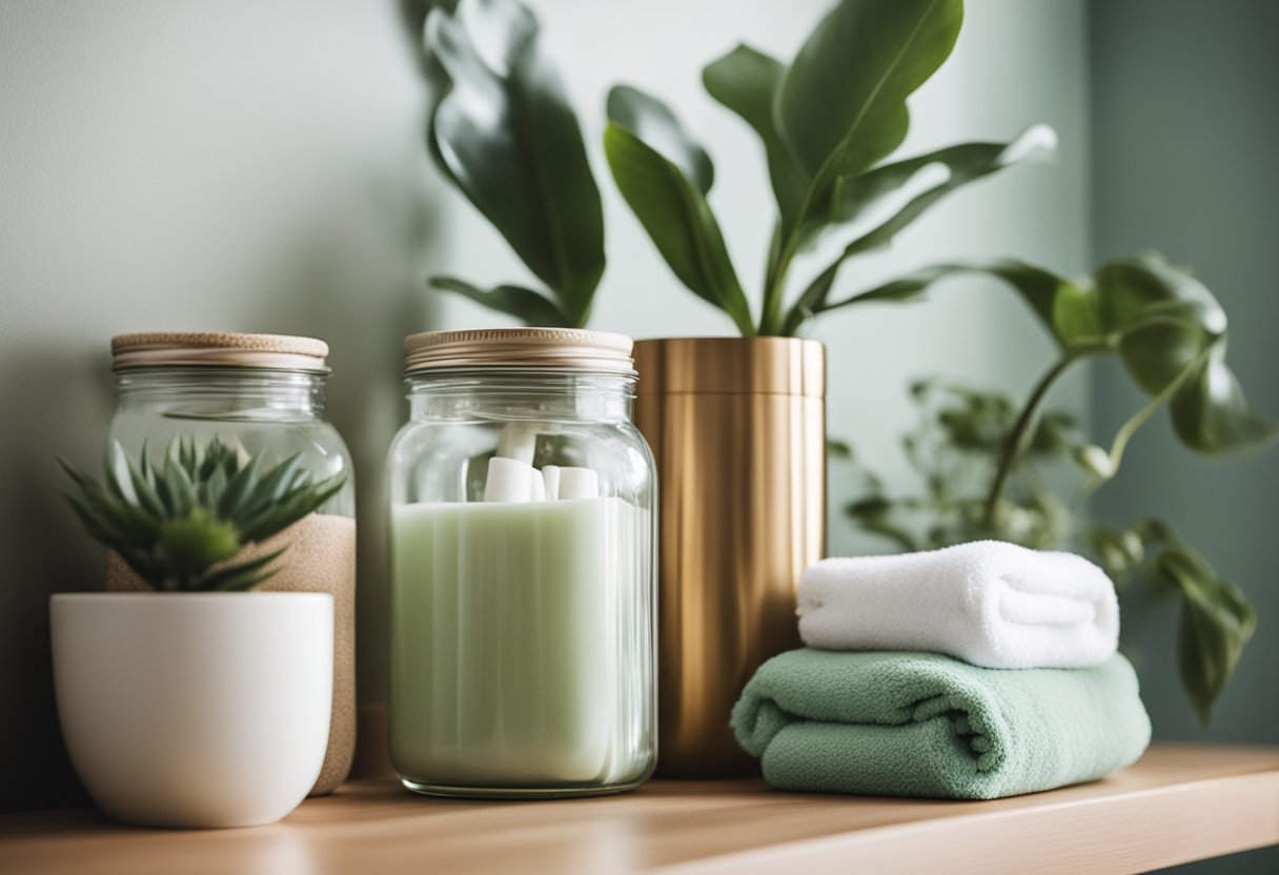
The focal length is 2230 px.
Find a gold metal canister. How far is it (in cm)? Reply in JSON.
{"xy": [727, 522], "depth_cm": 88.4}
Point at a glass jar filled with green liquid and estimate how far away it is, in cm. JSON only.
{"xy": [523, 567], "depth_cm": 79.3}
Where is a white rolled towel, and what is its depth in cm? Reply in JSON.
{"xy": [965, 605], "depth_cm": 81.3}
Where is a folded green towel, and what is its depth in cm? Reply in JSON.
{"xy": [936, 726], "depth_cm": 78.9}
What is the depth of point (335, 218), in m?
0.887
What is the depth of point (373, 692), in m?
0.893
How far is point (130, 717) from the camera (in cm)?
71.3
